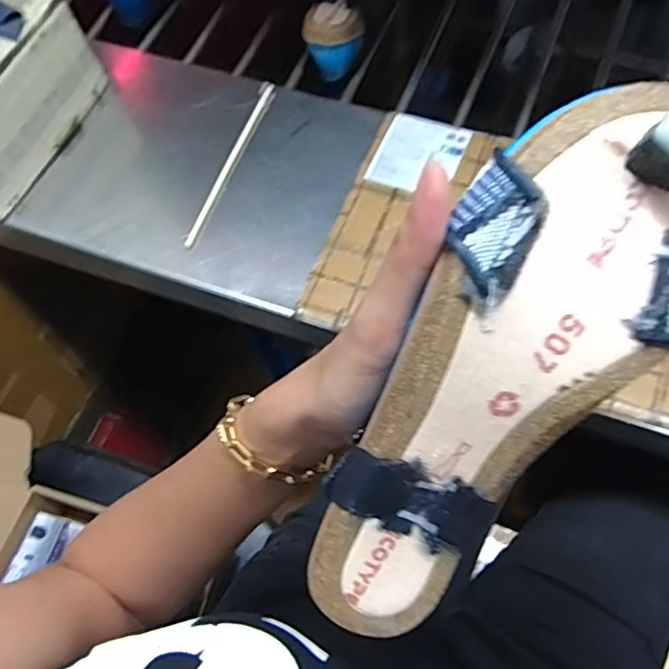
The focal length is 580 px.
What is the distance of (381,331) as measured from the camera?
0.209 metres

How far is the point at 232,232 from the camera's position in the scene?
550 millimetres

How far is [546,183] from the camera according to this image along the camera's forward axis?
0.597 feet

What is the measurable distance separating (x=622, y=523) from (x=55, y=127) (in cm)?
65.8

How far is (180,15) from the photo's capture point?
31.02 inches

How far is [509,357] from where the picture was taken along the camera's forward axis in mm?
188

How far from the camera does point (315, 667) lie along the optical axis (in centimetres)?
23.5

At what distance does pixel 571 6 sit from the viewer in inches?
47.69

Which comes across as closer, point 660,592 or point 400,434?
point 400,434

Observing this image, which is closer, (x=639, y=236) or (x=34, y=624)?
(x=639, y=236)

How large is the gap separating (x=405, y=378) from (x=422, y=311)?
0.078 feet

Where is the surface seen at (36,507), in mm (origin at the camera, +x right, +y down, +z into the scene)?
(-296, 176, 602)

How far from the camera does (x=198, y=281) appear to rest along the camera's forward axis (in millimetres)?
534

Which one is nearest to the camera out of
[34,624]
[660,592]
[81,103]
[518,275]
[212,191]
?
[518,275]

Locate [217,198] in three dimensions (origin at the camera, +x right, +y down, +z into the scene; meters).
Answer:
(-0.106, -0.124, 0.574)

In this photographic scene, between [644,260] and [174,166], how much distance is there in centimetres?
50.8

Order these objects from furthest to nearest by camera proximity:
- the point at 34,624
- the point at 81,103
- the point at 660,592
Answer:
the point at 81,103
the point at 660,592
the point at 34,624

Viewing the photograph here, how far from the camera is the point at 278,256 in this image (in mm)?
535

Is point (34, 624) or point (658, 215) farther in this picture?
point (34, 624)

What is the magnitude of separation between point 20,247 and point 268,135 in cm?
28.1

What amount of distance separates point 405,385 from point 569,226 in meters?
0.074

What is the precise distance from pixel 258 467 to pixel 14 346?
0.610m

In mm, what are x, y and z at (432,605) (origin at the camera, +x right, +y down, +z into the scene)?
(40, 112, 229)
